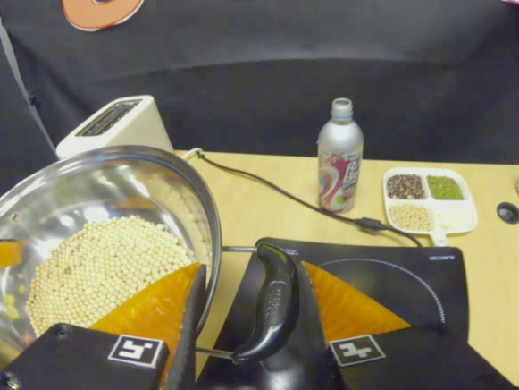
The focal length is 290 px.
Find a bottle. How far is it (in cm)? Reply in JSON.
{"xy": [339, 158], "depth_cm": 37.4}
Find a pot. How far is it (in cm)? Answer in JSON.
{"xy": [72, 194], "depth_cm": 28.7}
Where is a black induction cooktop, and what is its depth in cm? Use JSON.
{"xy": [385, 284], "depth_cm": 26.7}
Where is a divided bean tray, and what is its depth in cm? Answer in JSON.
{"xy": [428, 196], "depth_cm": 40.7}
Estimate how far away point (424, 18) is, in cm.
43.6
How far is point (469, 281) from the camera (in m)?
0.261
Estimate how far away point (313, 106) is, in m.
0.634
